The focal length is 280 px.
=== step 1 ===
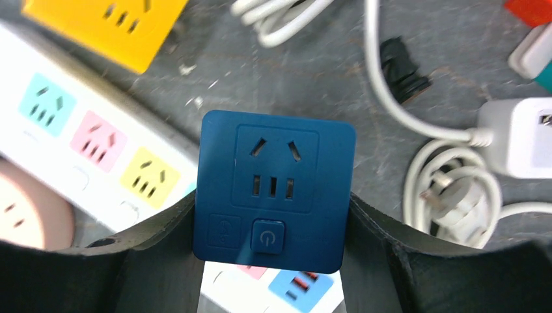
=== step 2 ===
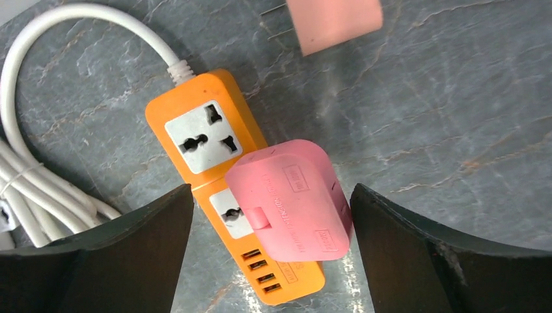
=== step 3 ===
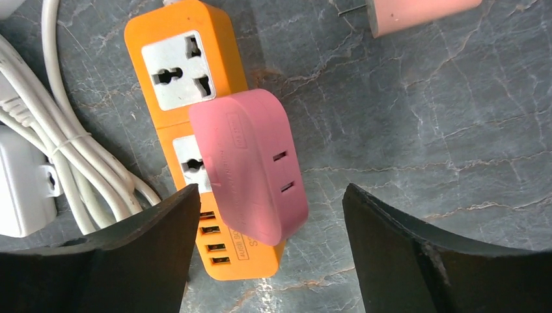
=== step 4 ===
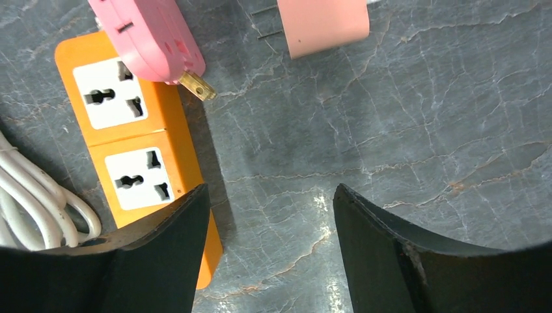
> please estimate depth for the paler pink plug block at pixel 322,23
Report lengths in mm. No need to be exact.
About 138 mm.
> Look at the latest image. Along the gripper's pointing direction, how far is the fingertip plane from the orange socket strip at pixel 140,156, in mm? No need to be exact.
About 19 mm.
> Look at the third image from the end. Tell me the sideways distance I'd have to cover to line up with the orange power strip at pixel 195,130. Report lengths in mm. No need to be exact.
Probably 42 mm to the left.
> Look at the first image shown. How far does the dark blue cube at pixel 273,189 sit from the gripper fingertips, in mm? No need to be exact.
The fingertips are 44 mm from the dark blue cube at pixel 273,189.
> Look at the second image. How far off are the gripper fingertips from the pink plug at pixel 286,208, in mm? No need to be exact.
approx 15 mm
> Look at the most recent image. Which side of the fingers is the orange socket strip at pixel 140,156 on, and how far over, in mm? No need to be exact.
Roughly 74 mm to the left.
